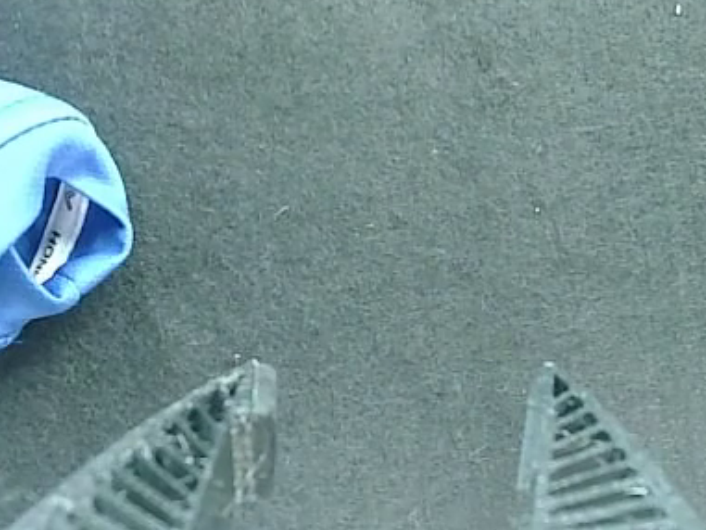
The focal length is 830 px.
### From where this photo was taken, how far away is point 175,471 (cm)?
10.7 centimetres

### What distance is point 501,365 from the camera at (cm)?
22.1 centimetres

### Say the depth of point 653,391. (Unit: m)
0.225 metres

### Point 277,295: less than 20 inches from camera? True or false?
true

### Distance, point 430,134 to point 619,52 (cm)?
5.6 centimetres

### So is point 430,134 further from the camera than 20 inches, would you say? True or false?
false

